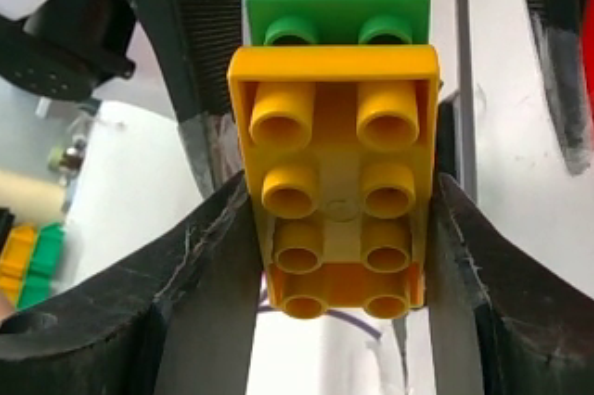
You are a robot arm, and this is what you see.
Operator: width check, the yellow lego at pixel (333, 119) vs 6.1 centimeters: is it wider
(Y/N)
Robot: N.
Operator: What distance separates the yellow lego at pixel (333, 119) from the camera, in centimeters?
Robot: 11.6 centimeters, roughly.
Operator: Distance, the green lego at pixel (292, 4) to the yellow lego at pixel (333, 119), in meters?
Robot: Looks like 0.020 meters.
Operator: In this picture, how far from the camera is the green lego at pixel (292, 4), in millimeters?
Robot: Maybe 119 millimeters.
